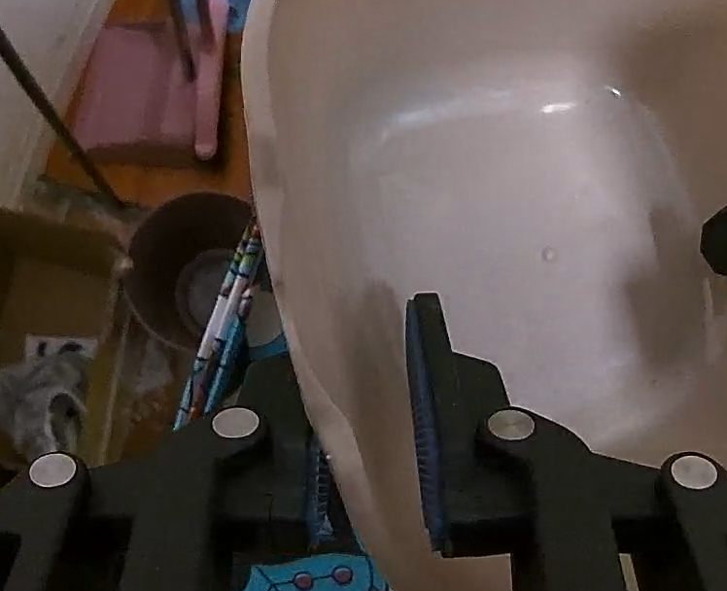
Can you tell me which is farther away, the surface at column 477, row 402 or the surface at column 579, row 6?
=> the surface at column 579, row 6
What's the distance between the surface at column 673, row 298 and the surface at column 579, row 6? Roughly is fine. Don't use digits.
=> eighty-one millimetres
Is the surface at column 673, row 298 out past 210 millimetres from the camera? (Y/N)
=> N
